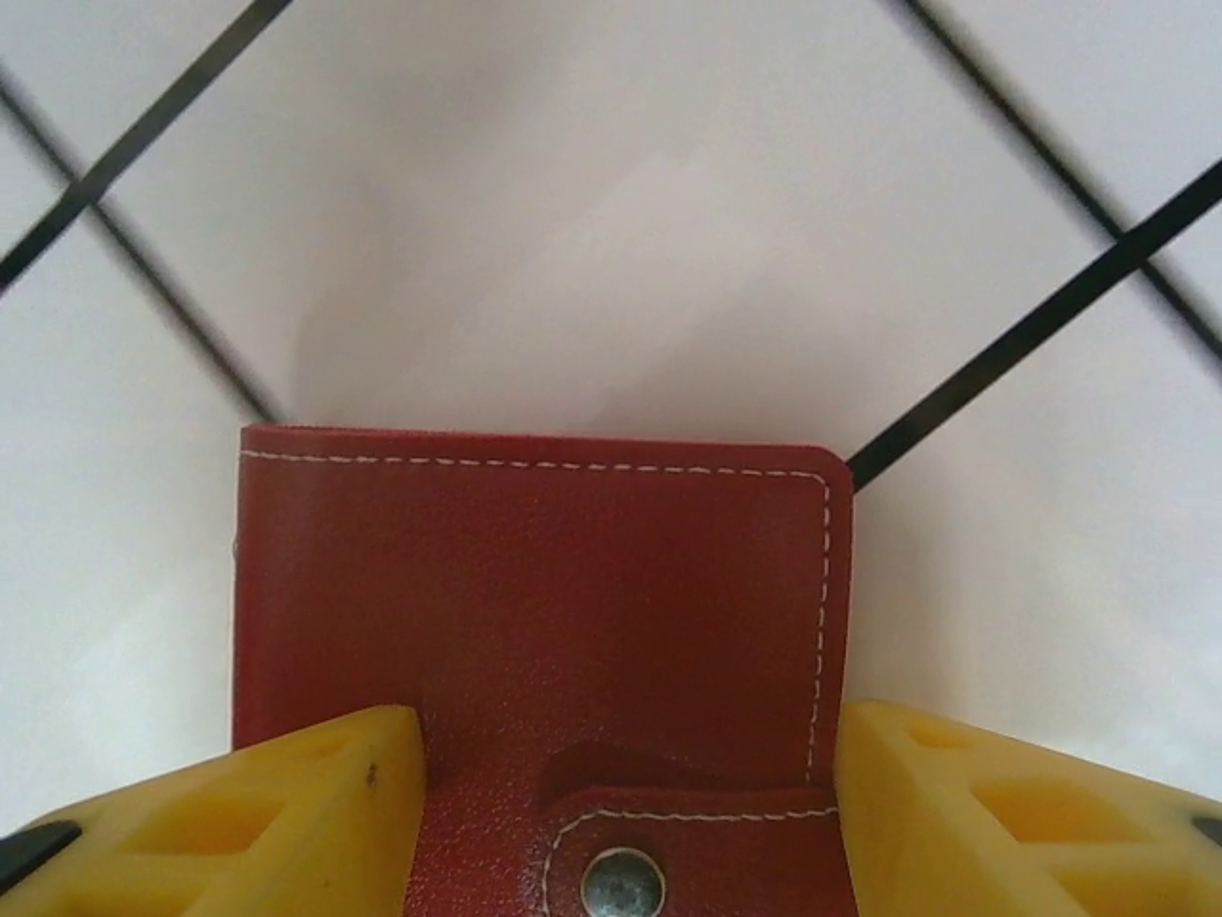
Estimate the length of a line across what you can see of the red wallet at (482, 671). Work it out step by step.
Real span ≈ 7.3 cm
Endpoints: (235, 671), (841, 671)
Span in the image = 841 - 235 = 606 px
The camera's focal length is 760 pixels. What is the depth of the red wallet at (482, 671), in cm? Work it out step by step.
Distance = focal length · real span / span in the image = 760 · 7.3 / 606 = 9.2 cm
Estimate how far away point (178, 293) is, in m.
0.11
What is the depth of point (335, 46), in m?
0.10
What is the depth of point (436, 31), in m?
0.10
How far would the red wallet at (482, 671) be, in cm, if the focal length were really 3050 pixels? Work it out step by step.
Distance = focal length · real span / span in the image = 3050 · 7.3 / 606 = 36.7 cm
